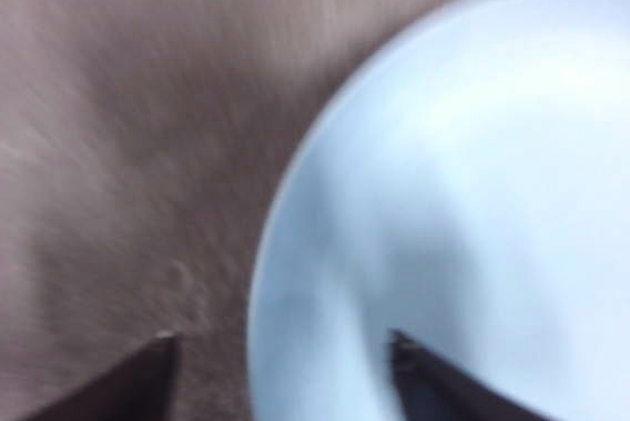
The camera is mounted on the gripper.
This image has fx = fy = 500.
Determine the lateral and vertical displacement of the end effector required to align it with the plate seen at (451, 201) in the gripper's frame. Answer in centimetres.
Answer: 5.2 centimetres to the right, 2.8 centimetres up
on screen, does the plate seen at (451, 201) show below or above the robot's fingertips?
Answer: above
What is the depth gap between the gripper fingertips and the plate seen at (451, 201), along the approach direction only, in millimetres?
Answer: 50 millimetres
